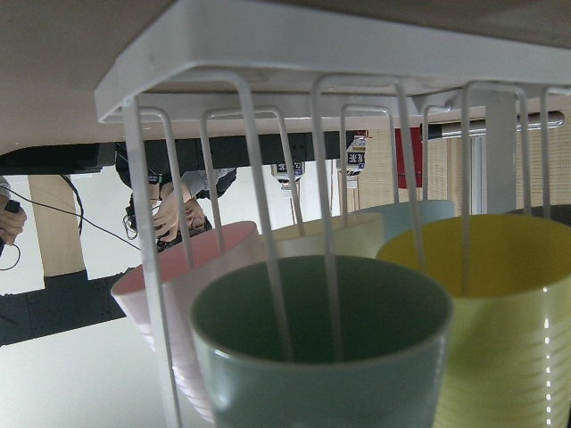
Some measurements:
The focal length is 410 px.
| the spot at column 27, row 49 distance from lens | 118 mm |
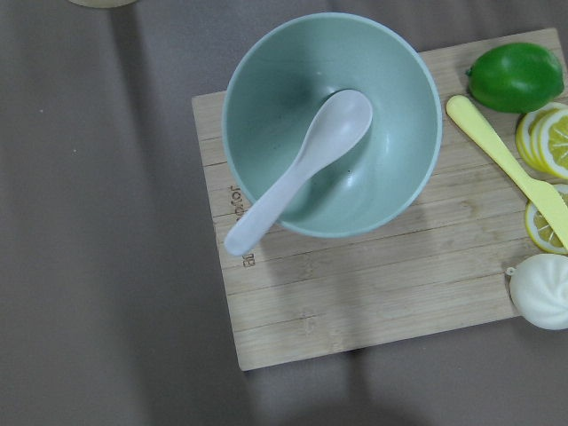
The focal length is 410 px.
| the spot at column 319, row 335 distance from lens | 345 mm |
